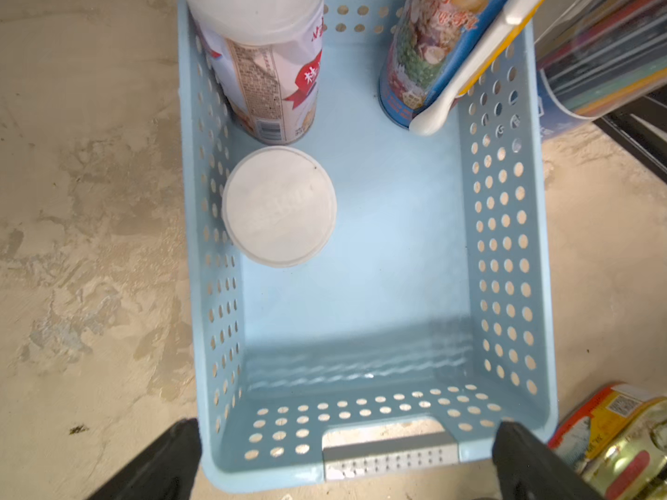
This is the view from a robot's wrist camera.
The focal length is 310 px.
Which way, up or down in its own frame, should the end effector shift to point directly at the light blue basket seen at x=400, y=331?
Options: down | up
down
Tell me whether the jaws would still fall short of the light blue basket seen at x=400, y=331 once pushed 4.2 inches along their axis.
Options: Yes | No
Yes
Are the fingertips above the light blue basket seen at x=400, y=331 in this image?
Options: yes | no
no
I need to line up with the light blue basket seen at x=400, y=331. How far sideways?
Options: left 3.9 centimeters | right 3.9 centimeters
right 3.9 centimeters
